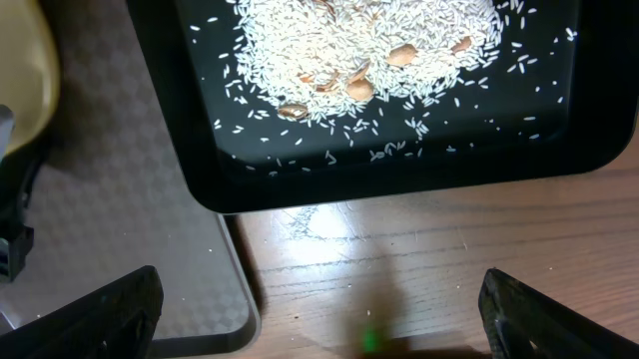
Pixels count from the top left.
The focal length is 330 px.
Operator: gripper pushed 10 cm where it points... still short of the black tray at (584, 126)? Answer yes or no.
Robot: Yes.
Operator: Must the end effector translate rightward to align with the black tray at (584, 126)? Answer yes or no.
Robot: Yes.
